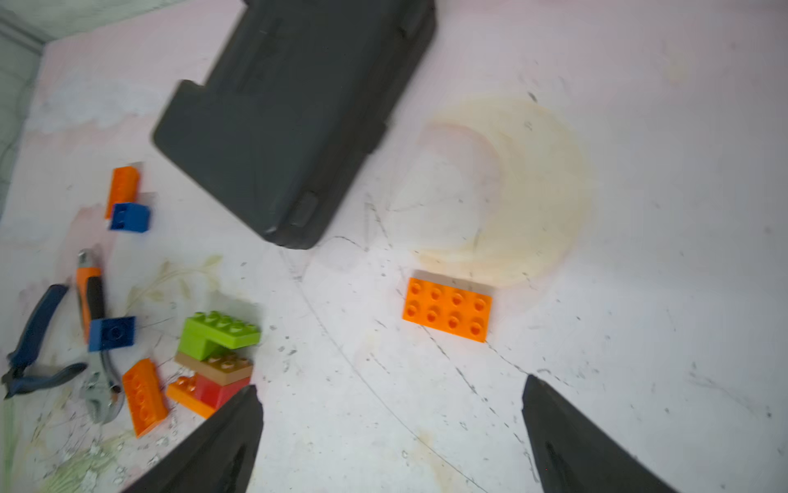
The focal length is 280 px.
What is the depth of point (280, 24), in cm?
22.7
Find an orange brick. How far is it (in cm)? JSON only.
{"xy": [447, 309], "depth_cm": 20.9}
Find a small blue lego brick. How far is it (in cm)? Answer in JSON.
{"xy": [111, 331], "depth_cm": 30.5}
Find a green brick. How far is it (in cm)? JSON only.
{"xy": [214, 331], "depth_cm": 24.5}
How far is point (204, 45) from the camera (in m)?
0.36
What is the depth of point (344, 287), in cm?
24.7
